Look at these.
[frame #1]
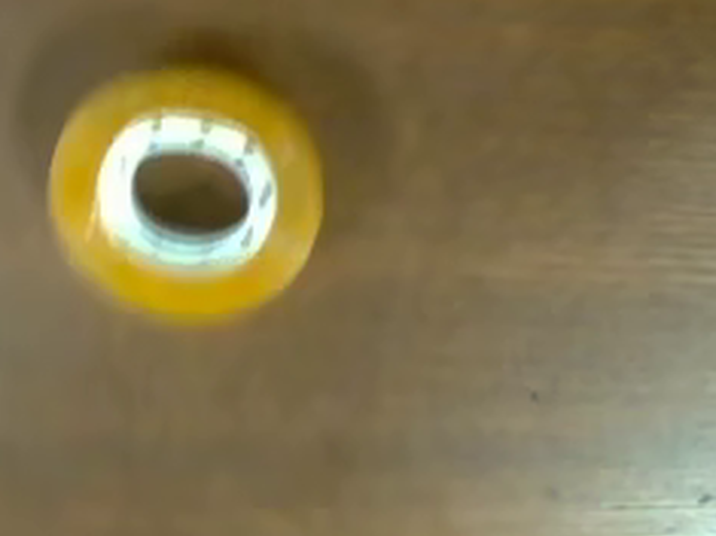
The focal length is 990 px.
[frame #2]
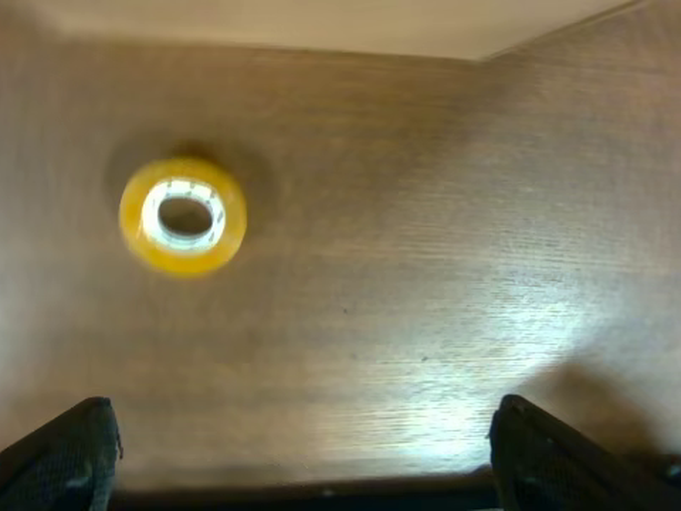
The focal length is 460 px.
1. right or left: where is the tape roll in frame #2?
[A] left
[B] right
A
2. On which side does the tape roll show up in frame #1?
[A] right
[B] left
B
